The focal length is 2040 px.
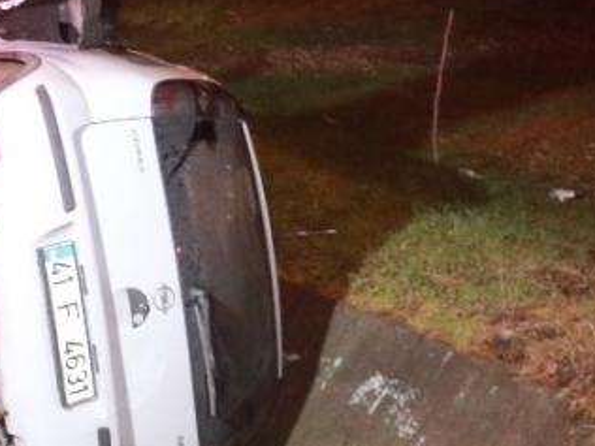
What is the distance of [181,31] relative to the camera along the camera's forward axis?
1518cm

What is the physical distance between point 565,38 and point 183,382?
32.9ft

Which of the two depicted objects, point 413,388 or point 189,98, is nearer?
point 189,98

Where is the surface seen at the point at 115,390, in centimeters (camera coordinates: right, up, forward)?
(-48, -45, 541)

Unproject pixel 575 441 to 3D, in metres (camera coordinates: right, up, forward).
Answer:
(0.87, -0.69, 6.56)

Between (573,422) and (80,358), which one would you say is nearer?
(80,358)

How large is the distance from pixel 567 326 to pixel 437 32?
26.4 feet

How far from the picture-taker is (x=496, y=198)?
9.48 meters

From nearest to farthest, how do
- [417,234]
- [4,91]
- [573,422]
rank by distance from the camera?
1. [4,91]
2. [573,422]
3. [417,234]

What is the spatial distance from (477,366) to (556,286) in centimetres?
74

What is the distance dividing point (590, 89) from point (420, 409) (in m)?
5.64

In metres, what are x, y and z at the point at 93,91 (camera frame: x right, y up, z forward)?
(-0.54, 0.35, 5.41)

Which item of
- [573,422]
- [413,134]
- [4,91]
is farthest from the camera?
[413,134]

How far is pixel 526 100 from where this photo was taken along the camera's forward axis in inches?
481

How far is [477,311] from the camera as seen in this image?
7.56m

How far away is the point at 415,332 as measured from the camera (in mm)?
7573

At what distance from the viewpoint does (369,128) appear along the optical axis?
1138cm

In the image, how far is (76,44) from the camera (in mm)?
6724

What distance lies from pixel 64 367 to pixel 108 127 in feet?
2.12

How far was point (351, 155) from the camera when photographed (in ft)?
34.7

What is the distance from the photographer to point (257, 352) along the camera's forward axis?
19.4 ft

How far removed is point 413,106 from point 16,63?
6634 mm
